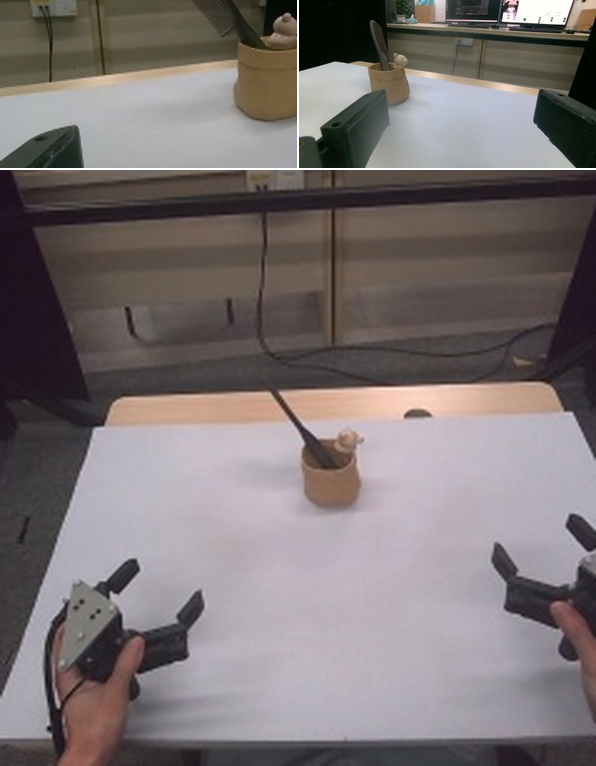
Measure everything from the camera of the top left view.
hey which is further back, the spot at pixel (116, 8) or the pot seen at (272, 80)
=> The spot at pixel (116, 8)
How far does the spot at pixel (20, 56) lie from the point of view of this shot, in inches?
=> 57 inches
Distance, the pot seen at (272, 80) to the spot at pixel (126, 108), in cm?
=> 16 centimeters
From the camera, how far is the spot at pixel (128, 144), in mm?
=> 303 millimeters
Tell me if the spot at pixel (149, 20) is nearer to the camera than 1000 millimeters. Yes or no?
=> No
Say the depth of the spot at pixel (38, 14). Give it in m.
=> 1.41 meters
